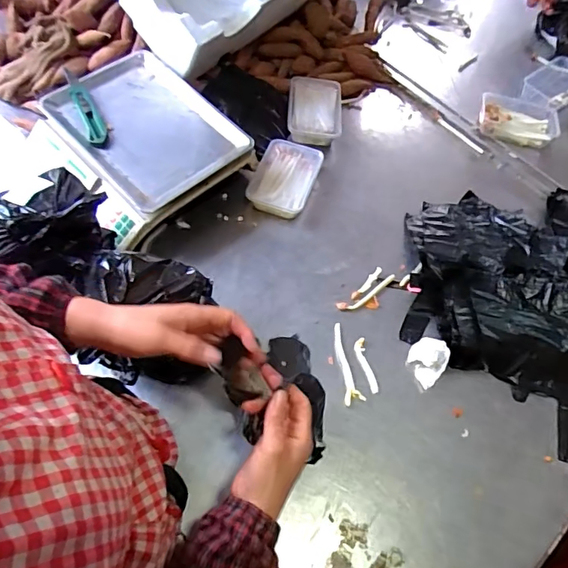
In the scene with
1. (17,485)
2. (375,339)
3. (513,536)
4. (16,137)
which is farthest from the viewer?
(16,137)

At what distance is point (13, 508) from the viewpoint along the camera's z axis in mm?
250

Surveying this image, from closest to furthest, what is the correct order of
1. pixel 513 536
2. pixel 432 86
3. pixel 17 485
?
pixel 17 485, pixel 513 536, pixel 432 86

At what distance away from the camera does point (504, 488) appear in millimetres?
665

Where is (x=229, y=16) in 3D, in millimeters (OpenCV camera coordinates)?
(-99, -489, 865)

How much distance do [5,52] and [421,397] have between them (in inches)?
41.90

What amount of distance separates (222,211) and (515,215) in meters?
0.55

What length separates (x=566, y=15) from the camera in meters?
1.14

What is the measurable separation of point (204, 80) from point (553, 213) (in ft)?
2.46

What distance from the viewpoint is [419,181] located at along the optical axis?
0.94 meters

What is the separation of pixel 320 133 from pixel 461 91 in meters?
0.38

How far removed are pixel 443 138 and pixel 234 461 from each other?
2.624ft

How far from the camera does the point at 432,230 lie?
87.1 centimetres

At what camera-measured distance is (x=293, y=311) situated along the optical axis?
790 mm

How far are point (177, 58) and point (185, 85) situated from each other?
4.8 cm

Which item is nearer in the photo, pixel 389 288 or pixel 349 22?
pixel 389 288

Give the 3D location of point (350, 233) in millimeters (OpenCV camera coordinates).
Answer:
(123, -94, 882)

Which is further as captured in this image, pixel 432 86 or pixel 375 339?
pixel 432 86

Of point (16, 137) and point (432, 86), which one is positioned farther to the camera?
point (432, 86)

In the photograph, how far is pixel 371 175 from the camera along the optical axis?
96.5cm

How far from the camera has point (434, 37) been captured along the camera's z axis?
1184 millimetres

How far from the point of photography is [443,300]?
79.9 cm

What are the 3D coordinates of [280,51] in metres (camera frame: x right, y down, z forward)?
(-0.008, -0.519, 1.057)
